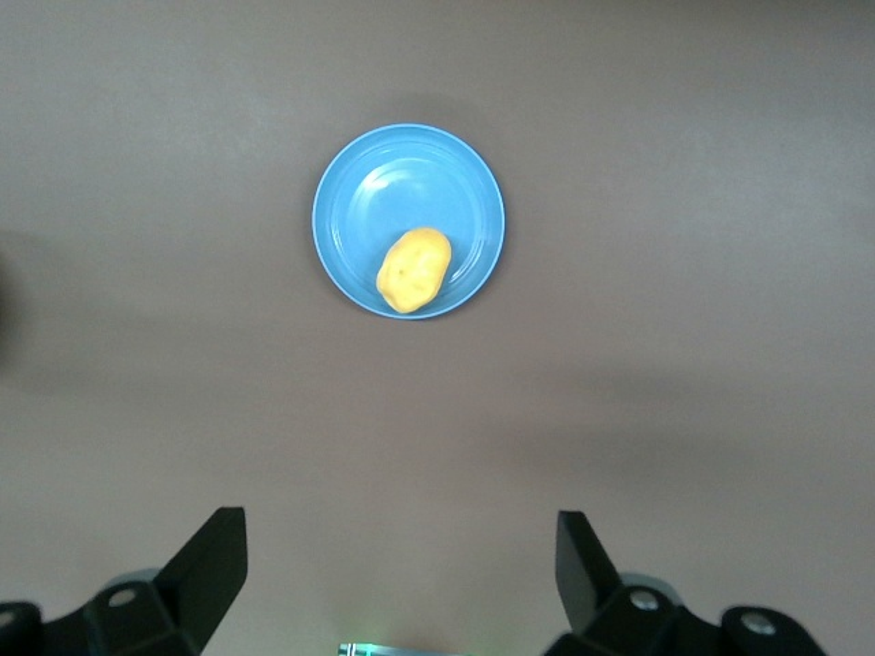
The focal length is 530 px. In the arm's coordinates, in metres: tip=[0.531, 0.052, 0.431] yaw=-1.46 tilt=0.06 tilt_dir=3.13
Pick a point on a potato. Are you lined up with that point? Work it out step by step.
Potato: pixel (412, 268)
Going straight down, the gripper lands at: (429, 318)
Gap right in the image ≈ -0.017 m
Gap up in the image ≈ 0.056 m
Image right, in the arm's axes = (cos(yaw), sin(yaw)) = (cos(-1.46), sin(-1.46)) = (0.111, -0.994)
Image up, in the arm's axes = (-sin(yaw), cos(yaw)) = (0.994, 0.111)
Move = gap right × image right + gap up × image up = -0.017 × (0.111, -0.994) + 0.056 × (0.994, 0.111) = (0.054, 0.023) m
Target = tip + move = (0.531, 0.052) + (0.054, 0.023) = (0.585, 0.075) m
Distance to move = √(0.054² + 0.023²) = 0.059 m
Lined up (within 0.02 m)? 0.059 ≥ 0.02, so no
